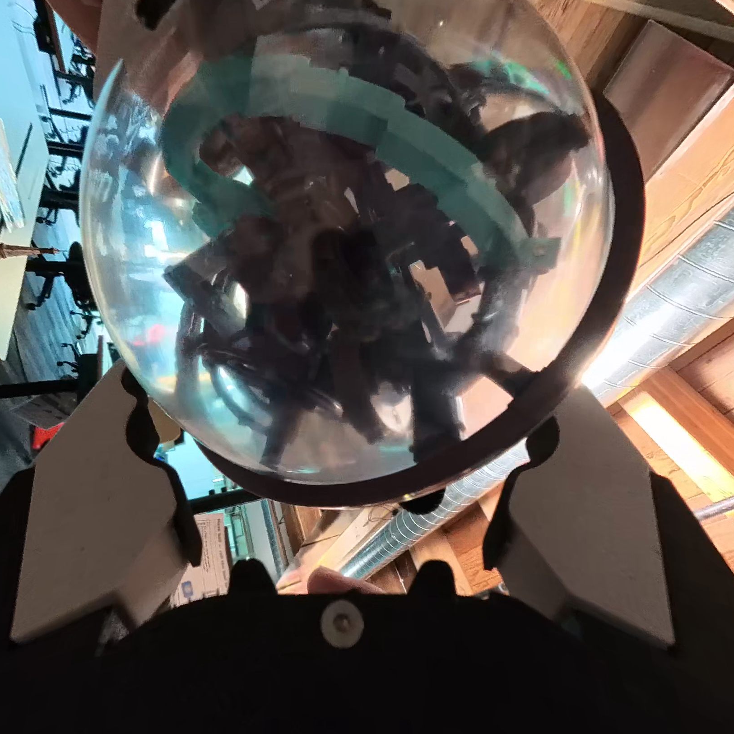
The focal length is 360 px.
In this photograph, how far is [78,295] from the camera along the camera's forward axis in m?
3.360

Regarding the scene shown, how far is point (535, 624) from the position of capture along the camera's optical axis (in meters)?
0.052

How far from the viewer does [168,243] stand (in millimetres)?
77

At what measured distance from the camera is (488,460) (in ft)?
0.287

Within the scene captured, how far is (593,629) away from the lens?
55 mm

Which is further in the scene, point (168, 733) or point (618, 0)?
point (618, 0)

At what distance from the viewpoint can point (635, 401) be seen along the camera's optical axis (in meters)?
1.805

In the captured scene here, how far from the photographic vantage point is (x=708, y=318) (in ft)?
4.156

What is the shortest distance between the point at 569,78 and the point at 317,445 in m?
0.095

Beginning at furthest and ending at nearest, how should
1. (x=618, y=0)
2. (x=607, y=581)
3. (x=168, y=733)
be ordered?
1. (x=618, y=0)
2. (x=607, y=581)
3. (x=168, y=733)

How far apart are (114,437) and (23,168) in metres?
1.682

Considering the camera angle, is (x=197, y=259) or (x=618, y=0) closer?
(x=197, y=259)

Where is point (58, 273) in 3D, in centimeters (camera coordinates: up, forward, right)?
(92.3, 337.4, -306.3)

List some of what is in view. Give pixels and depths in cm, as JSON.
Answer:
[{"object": "sphere", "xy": [344, 218], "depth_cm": 7.4}, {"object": "teal track", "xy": [377, 125], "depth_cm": 7.2}]

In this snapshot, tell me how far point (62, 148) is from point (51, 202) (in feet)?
3.397

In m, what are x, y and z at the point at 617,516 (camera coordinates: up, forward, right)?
(-0.028, 0.072, 0.046)

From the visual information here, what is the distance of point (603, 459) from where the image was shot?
3.30 inches
